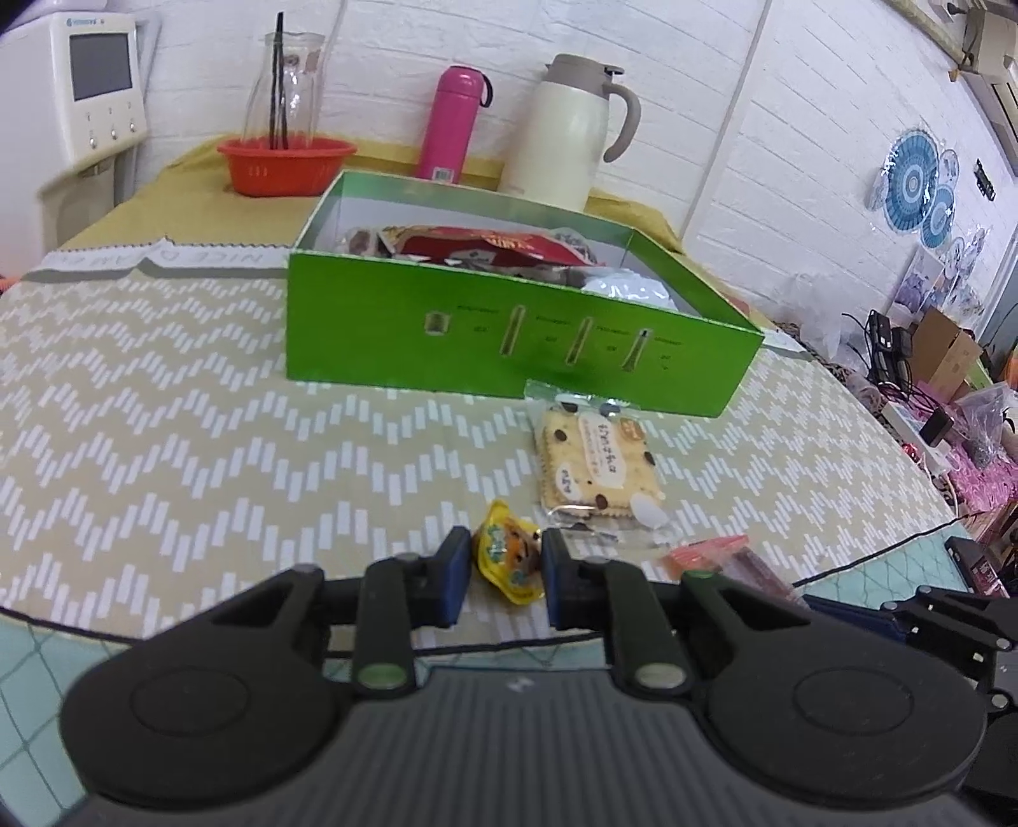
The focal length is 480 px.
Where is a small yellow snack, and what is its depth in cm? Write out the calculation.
Pixel: (507, 552)
Edges: (503, 501), (511, 601)
Apparent span = √((511 - 503)² + (601 - 501)²) = 100 px
True span ≈ 3.4 cm
Depth = focal length · true span / apparent span = 480 · 3.4 / 100 = 16.3 cm
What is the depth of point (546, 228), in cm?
40.5
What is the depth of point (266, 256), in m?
0.325
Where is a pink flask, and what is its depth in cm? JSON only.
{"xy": [464, 87], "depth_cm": 50.7}
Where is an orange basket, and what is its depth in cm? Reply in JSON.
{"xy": [259, 170], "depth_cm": 42.1}
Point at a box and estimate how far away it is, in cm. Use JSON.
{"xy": [362, 320], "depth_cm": 20.8}
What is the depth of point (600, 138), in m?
0.567
